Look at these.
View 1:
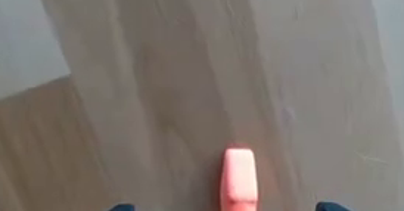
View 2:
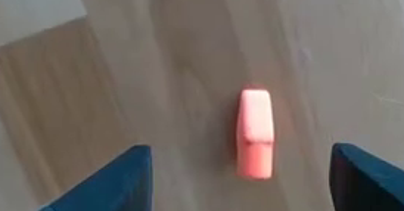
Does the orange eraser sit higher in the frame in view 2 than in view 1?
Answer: Yes
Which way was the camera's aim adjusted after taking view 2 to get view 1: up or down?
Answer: Up
